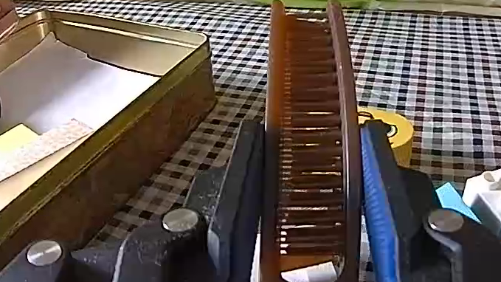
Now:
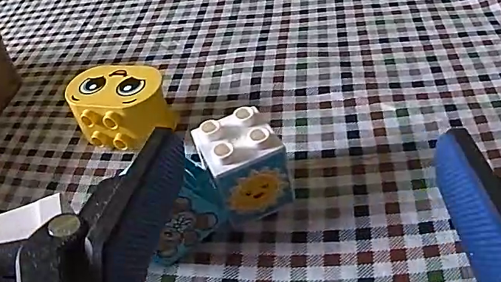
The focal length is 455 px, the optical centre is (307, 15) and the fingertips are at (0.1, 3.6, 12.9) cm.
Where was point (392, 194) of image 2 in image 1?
out of view
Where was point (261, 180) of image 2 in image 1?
out of view
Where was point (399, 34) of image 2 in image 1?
out of view
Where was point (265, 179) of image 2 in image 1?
out of view
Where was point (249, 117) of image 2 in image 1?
out of view
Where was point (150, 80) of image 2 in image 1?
[402, 128]
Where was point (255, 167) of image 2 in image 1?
out of view
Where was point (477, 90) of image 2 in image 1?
out of view
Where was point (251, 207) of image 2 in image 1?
out of view
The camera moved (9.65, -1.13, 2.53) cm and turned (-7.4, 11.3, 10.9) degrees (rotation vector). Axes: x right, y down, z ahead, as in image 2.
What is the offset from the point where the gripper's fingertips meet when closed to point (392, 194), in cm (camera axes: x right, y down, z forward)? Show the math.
Same point in image 1: out of view, so can't triangulate
Depth ≈ 19.2 cm
Right of the camera ≈ 3.9 cm
Down from the camera ≈ 8.1 cm
From the fingertips = (right, down, depth) - fingertips = (3.9, 8.1, 19.2) - (0.1, 3.6, 12.9) = (3.8, 4.5, 6.3) cm
Would closing now pinch that exact spot? no
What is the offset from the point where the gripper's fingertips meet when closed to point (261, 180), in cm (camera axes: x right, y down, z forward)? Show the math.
Same point in image 1: out of view, so can't triangulate
Depth ≈ 17.7 cm
Right of the camera ≈ -1.9 cm
Down from the camera ≈ 6.7 cm
From the fingertips = (right, down, depth) - fingertips = (-1.9, 6.7, 17.7) - (0.1, 3.6, 12.9) = (-2.0, 3.1, 4.8) cm
Would closing now pinch that exact spot? no
